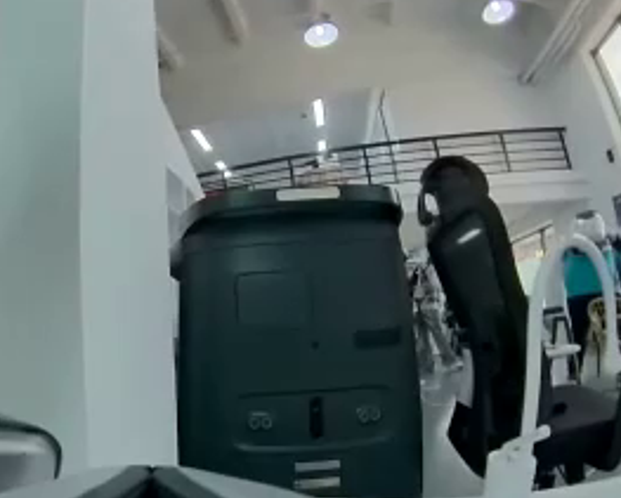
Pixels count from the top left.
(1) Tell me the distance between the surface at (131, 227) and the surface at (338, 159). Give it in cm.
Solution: Close to 605.8 centimeters.
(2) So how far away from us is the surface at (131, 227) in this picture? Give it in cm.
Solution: The camera is 42.1 centimeters from the surface at (131, 227).
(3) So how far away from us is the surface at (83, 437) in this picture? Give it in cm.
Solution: Depth: 27.3 centimeters.
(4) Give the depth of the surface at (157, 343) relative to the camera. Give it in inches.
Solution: Close to 18.3 inches.
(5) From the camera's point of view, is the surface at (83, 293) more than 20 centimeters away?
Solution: Yes
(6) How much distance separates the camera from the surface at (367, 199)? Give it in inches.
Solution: 31.2 inches, roughly.
